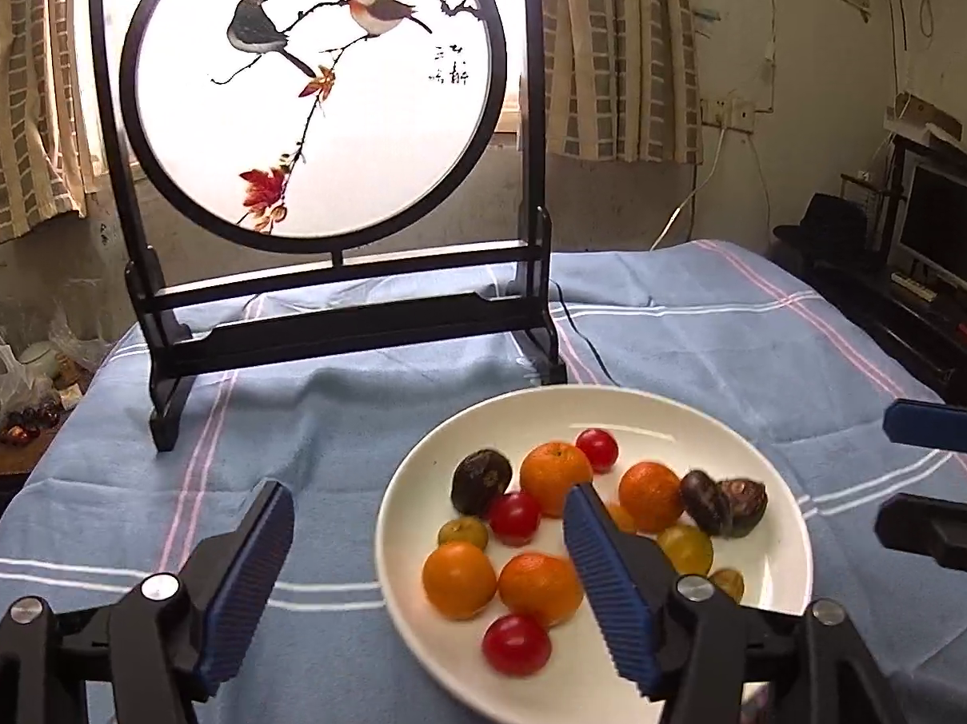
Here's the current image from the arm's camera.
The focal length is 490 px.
> How much length does the dark wrinkled fruit at (481,478) have? [centimetres] A rough figure will do. Tell me briefly.
Roughly 4 centimetres.
> Give me the width of the dark wrinkled fruit at (481,478), please. [centimetres] A rough figure will do. Tell me briefly.
The dark wrinkled fruit at (481,478): about 3 centimetres.
> Of the dark wrinkled fruit at (481,478) and the white plate at (574,702), which is a longer way from the camera? Tell me briefly.
The dark wrinkled fruit.
